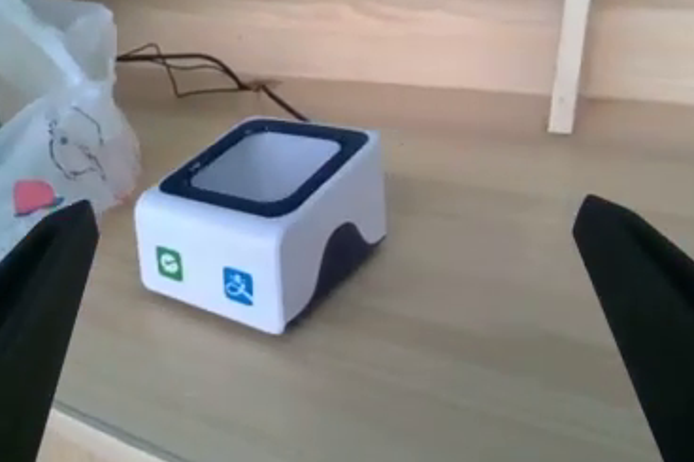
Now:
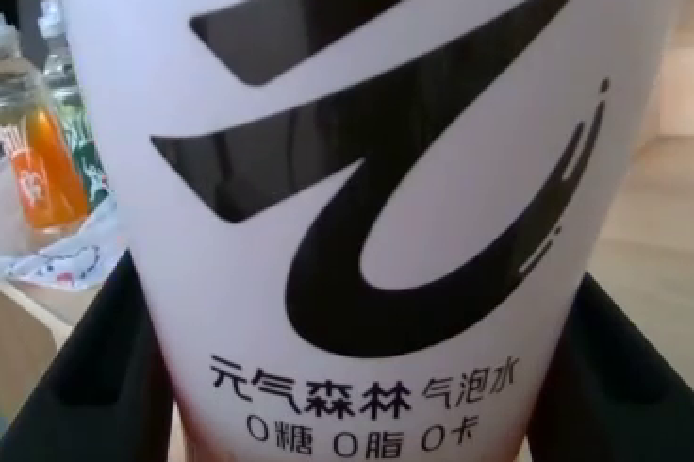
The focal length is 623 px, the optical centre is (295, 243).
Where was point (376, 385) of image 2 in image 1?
out of view
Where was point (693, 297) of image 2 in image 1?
out of view
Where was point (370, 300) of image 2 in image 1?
out of view
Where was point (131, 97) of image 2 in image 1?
out of view
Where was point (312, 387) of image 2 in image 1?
out of view
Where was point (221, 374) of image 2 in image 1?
out of view
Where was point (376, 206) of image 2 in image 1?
out of view
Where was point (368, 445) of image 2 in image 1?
out of view
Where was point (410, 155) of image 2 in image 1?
out of view
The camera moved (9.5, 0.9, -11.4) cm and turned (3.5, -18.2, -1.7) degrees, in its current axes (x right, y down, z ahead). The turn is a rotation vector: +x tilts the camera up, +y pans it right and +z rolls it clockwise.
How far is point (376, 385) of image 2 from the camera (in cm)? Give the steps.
Match in image 1: out of view, so can't triangulate
Estimated depth ≈ 7.2 cm
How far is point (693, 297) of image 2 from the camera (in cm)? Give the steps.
Match in image 1: out of view, so can't triangulate
Estimated depth ≈ 34.0 cm
